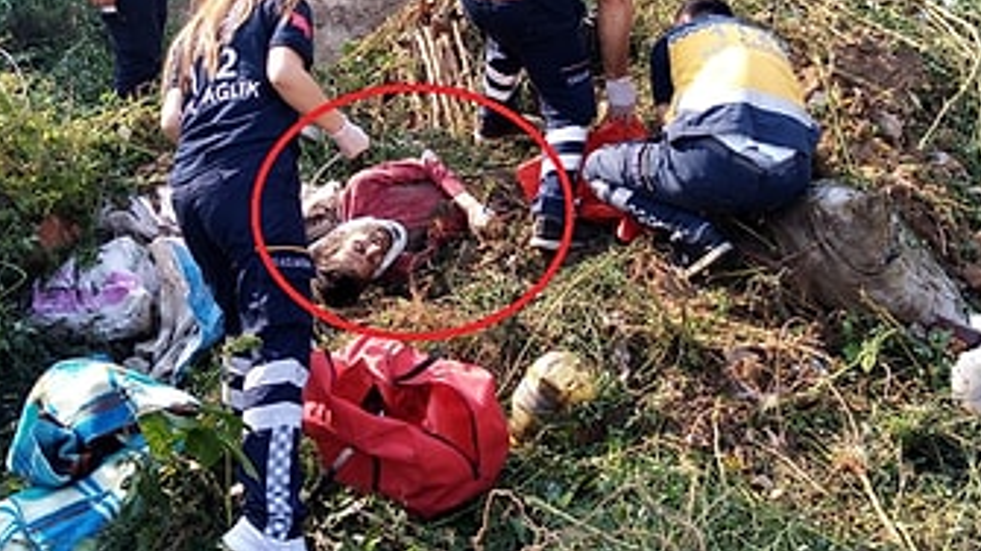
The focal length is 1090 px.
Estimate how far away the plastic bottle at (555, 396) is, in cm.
318.8
